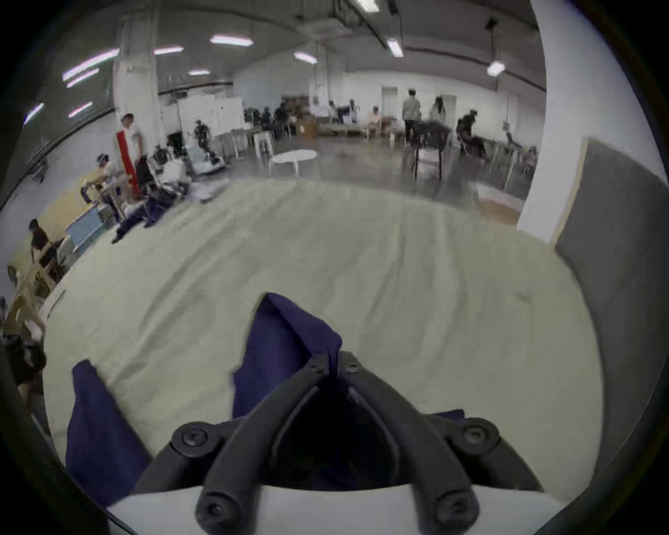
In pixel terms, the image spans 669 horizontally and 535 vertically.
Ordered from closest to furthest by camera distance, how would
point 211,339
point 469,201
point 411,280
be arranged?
point 211,339
point 411,280
point 469,201

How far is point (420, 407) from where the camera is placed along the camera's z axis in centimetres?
16.6

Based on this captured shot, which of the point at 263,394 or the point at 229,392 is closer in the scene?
the point at 263,394

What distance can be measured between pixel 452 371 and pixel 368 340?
114mm

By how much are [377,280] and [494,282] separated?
230 mm

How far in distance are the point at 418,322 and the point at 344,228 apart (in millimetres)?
258

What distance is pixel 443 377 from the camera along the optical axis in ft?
0.62

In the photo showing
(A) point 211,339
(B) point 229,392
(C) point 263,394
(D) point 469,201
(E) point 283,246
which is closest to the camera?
(C) point 263,394

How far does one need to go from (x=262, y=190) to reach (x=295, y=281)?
516mm

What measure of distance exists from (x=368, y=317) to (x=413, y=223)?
0.958ft

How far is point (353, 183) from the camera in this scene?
7.276 ft

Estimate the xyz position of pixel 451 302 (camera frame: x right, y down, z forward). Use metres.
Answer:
(0.180, 0.052, 0.269)

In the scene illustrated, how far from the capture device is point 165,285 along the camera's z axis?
1.007ft

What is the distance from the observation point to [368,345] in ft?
0.75

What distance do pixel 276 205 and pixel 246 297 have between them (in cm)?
34.4

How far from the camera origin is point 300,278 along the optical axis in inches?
12.49

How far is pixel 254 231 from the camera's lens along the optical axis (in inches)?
17.18

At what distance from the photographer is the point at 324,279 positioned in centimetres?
31.3

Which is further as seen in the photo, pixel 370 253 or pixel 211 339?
pixel 370 253

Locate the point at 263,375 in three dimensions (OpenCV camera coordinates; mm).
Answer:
(-65, 98, 156)

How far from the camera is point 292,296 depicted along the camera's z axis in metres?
0.29

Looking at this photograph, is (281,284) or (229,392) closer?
(229,392)

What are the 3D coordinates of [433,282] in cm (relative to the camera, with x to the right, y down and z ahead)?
(16.3, 2.3, 30.0)
